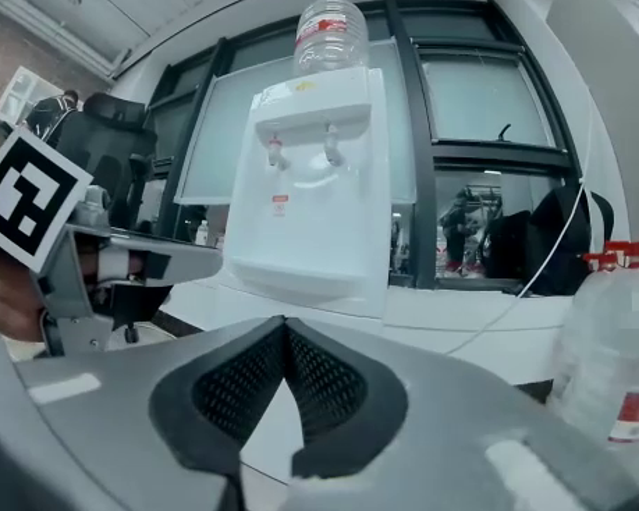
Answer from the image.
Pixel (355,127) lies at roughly 33.5 cm from the camera.
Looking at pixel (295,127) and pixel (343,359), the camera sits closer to pixel (343,359).
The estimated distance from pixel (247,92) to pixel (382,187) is 158.0 cm.
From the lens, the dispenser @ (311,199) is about 35.9 cm away.
